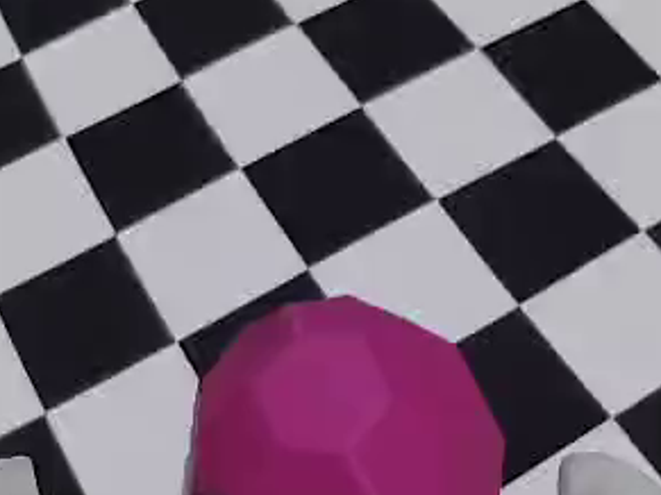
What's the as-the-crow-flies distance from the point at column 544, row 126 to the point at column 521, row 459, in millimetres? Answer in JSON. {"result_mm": 52}
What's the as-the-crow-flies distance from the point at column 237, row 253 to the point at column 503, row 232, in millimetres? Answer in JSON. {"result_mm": 36}
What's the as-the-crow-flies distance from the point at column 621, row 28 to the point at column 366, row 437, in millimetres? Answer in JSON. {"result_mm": 94}
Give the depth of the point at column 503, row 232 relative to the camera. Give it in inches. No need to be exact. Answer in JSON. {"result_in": 7}
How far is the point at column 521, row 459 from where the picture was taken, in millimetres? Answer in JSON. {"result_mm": 147}
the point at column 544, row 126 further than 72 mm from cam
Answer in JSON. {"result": true}
